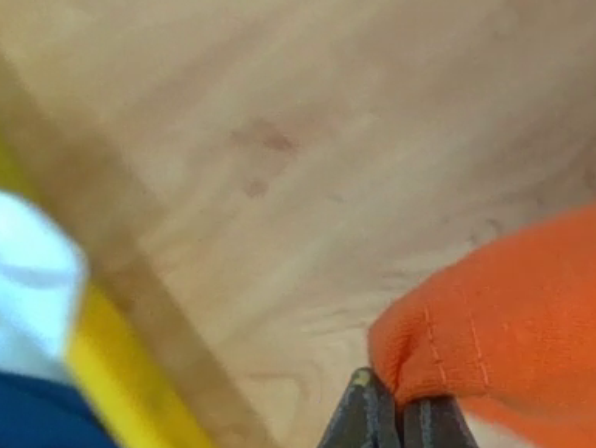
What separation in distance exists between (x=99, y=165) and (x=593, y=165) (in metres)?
0.200

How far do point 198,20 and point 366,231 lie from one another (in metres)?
0.107

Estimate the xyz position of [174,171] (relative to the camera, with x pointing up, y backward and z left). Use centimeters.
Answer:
(2.1, -41.6, 4.9)

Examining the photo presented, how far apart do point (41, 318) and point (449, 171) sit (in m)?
0.156

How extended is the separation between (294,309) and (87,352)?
84 mm

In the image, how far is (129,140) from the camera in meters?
0.422

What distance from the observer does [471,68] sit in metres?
0.375

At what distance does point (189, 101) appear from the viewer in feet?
1.354

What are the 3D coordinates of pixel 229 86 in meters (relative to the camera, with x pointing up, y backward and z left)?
(0.054, -0.407, 0.026)

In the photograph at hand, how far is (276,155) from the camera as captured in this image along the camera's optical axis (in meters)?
0.402

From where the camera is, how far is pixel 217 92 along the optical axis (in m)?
0.409

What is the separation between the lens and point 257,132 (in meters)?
0.404

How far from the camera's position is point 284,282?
1.322 ft

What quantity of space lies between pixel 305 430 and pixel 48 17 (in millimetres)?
199

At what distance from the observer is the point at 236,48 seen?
40.5cm

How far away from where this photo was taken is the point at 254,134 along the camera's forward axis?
40.4cm

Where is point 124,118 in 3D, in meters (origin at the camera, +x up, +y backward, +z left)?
(0.042, -0.422, 0.069)
